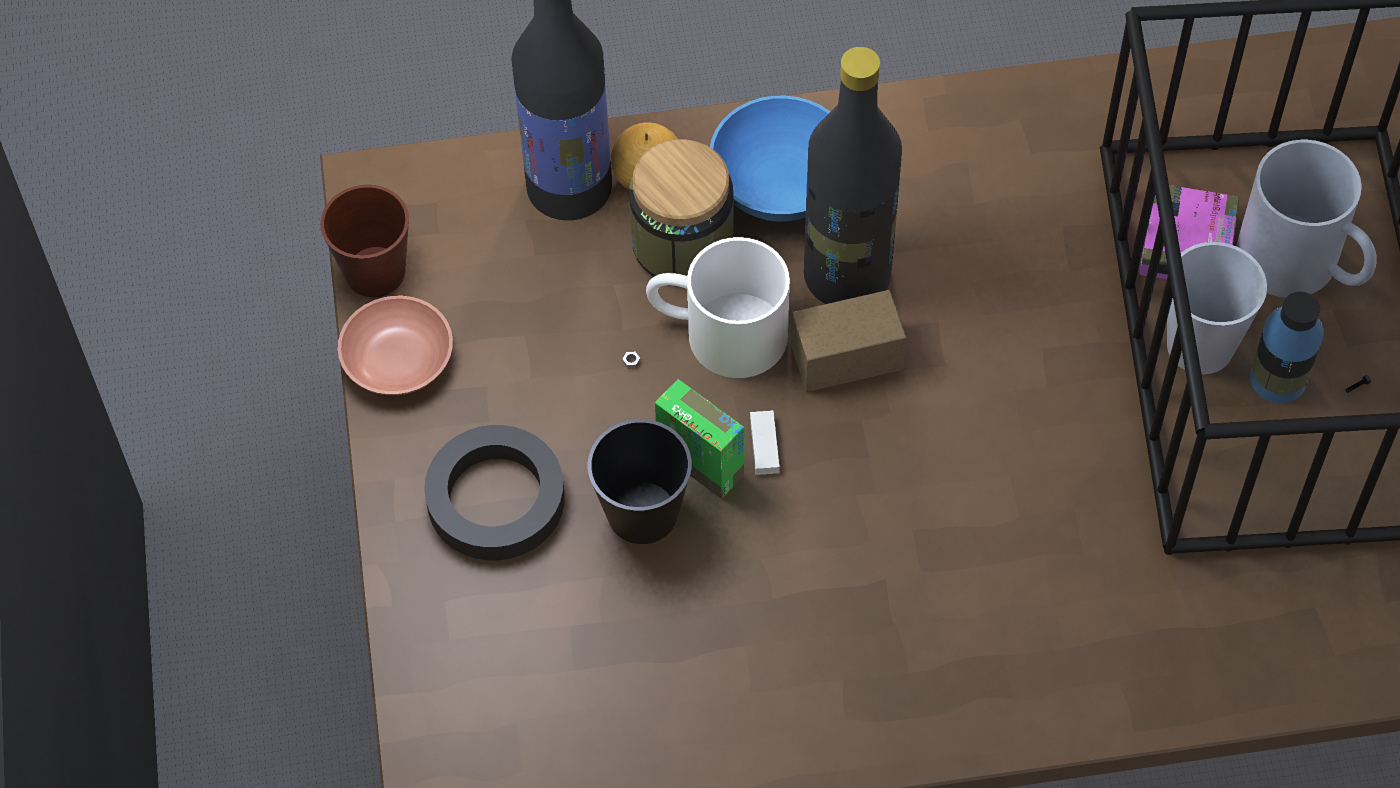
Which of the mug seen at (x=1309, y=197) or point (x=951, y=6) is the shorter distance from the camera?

The mug seen at (x=1309, y=197), I think.

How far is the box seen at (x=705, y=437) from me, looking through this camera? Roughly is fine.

2.3m or so.

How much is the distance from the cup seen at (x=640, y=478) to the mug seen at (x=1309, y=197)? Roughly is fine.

Straight line: 0.6m.

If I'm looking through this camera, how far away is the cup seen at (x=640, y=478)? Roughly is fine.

I'd say 2.3m.

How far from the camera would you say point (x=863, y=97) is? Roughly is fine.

Estimated at 2.2m.

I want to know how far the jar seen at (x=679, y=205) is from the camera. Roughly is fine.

Roughly 2.3m from the viewpoint.

